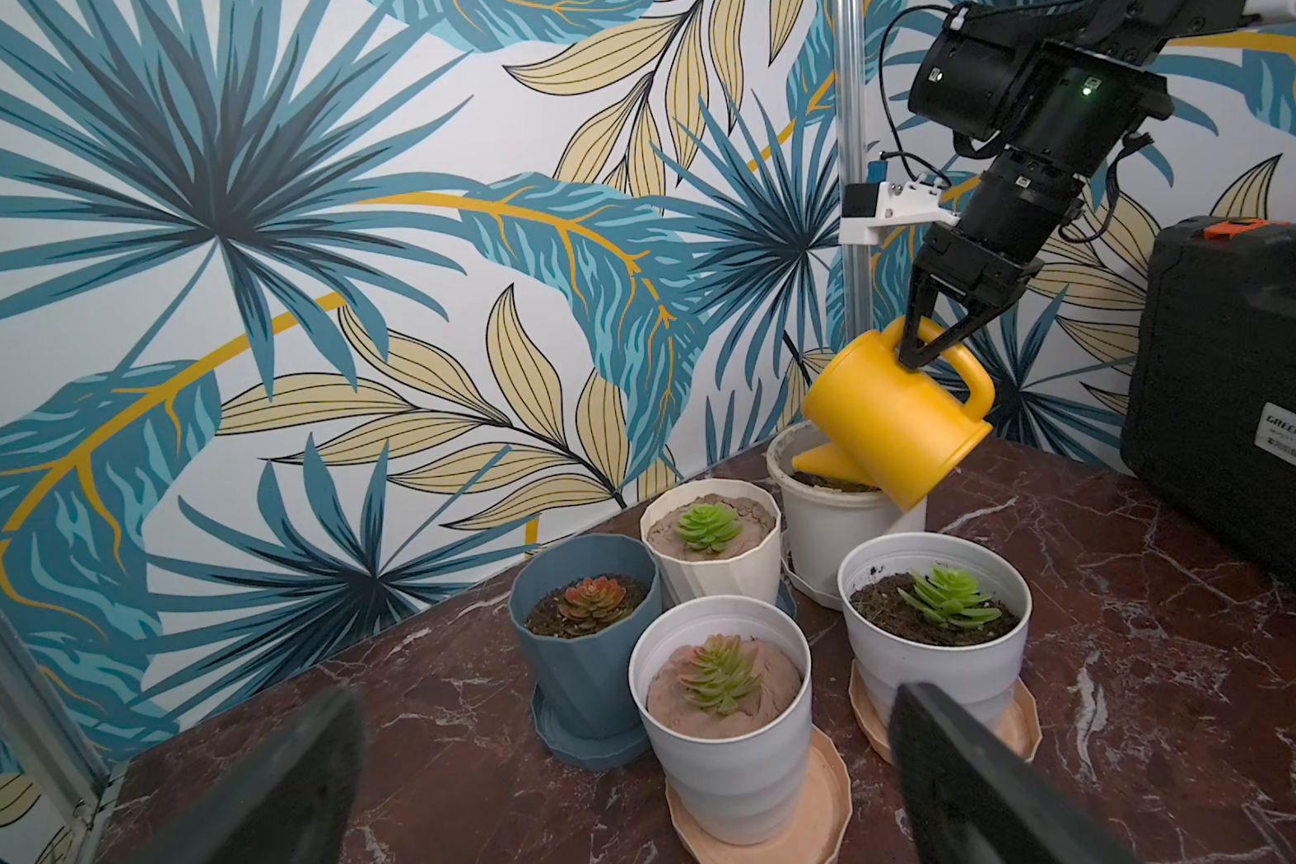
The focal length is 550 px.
Do you know how wide the blue-grey pot located at column 580, row 668 is in centimetres? Round it. Format: JSON
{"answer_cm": 12}
